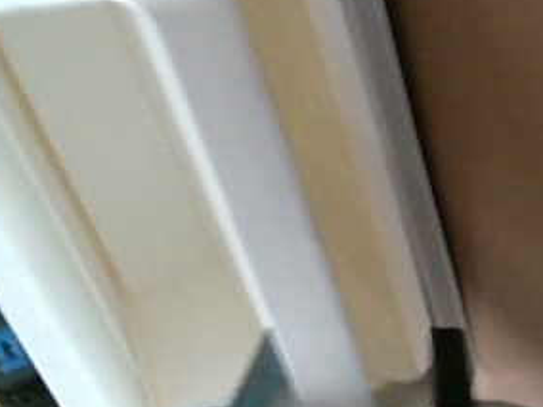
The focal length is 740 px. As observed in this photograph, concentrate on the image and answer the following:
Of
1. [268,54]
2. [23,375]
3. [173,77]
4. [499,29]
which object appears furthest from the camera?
[268,54]

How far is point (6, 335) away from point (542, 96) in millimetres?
196

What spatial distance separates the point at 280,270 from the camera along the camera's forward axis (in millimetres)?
127

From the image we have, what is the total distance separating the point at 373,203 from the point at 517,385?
99 millimetres

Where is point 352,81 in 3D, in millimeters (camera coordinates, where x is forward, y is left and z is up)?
(283, -31, 47)

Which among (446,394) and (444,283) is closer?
(446,394)

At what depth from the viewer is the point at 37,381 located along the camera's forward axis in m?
0.29

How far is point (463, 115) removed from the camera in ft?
0.83

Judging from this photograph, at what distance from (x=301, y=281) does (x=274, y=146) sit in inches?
0.95

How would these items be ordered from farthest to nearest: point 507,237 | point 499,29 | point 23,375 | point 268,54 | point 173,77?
point 268,54
point 23,375
point 507,237
point 499,29
point 173,77

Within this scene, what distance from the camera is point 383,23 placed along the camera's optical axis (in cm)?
27.2

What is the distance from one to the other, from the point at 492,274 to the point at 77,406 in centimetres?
15.6

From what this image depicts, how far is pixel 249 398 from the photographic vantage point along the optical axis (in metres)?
0.14

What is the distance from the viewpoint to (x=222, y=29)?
0.370 ft

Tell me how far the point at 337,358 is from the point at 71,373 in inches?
6.12

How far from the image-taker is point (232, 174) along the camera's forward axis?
12.0cm

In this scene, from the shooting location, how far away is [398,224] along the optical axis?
0.31 metres

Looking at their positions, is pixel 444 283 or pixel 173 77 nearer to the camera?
pixel 173 77

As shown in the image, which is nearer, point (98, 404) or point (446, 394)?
point (446, 394)

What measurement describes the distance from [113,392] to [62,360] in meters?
0.03

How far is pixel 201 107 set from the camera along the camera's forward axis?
4.54 inches

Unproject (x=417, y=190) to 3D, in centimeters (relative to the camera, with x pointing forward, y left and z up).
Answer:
(30.4, -6.0, 0.5)

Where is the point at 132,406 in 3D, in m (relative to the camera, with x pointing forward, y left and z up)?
(0.307, 0.051, -0.076)
